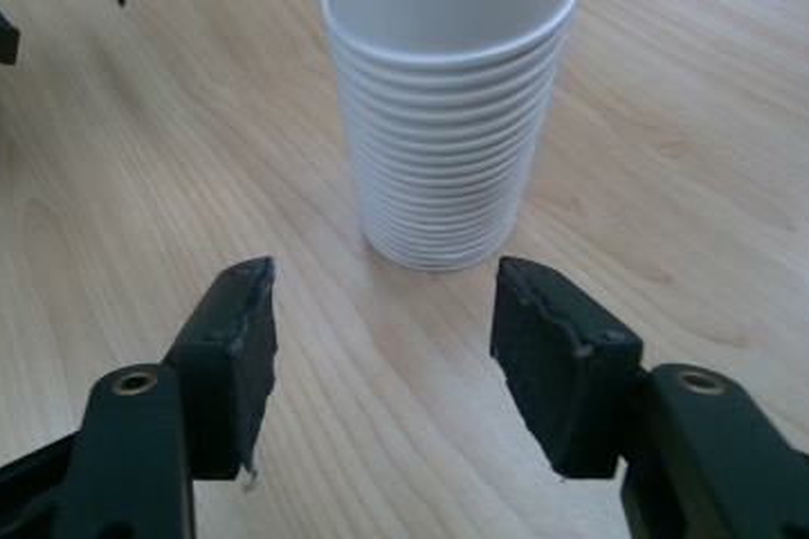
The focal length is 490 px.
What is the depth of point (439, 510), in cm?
16.9
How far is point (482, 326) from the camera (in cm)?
20.0
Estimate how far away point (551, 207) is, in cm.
22.5
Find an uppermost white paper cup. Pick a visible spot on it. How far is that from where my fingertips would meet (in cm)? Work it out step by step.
Where the fingertips would meet: at (383, 297), depth ≈ 11.2 cm
Uppermost white paper cup: at (430, 34), depth ≈ 12.2 cm
Ahead = object depth - fingertip depth = 12.2 - 11.2 = 1.0 cm
Right of the fingertips ≈ 1.3 cm
Down from the fingertips ≈ -6.6 cm
Distance = √(ahead² + right² + down²) = √(1.0² + 1.3² + (-6.6)²) = 6.8 cm
